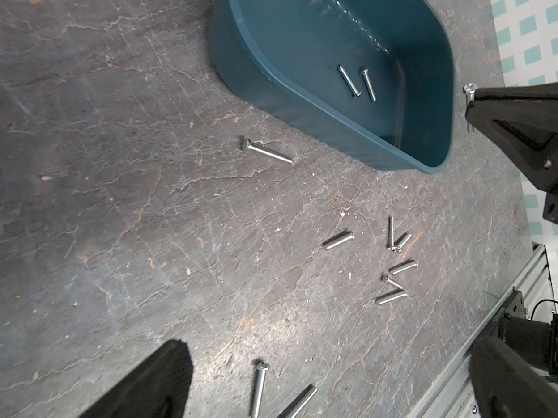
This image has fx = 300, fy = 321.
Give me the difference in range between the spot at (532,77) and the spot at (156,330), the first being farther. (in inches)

14.1 inches.

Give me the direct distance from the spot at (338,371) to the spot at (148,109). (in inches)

9.5 inches.

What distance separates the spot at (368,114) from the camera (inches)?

11.8 inches.

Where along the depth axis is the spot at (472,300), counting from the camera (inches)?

15.9 inches.

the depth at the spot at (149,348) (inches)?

7.5 inches.

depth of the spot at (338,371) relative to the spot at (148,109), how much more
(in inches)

2.7 inches.

